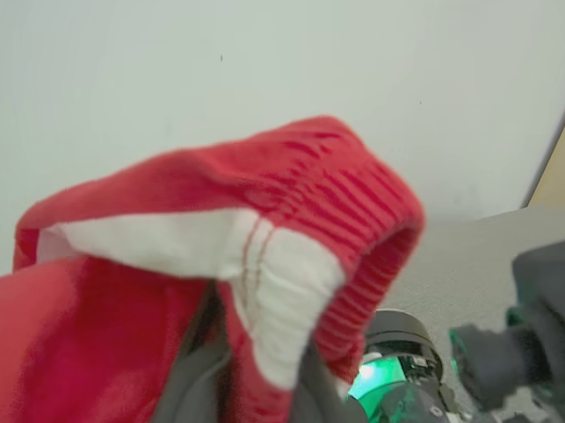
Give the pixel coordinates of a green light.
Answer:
(377, 380)

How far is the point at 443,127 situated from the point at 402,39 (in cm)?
32.5

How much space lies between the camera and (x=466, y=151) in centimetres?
131.5

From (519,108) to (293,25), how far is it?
0.972m

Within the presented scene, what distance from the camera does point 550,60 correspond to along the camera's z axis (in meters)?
1.420

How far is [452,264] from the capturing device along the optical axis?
0.744 meters

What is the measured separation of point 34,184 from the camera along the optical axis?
0.570 metres

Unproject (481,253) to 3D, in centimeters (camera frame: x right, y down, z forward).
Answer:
(36.1, 7.8, 81.1)

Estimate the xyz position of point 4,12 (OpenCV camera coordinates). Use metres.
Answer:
(-0.323, -0.234, 0.484)

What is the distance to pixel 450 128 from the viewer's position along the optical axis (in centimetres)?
120.6

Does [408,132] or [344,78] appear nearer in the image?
[344,78]

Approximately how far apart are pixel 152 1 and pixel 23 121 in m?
0.239

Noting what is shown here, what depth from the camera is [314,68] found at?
0.827 meters

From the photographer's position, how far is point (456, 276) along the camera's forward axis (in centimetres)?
70.2

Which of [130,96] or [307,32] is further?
[307,32]

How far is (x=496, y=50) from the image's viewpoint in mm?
1191

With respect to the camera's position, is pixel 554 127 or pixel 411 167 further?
pixel 554 127

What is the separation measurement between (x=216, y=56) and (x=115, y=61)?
0.541 feet
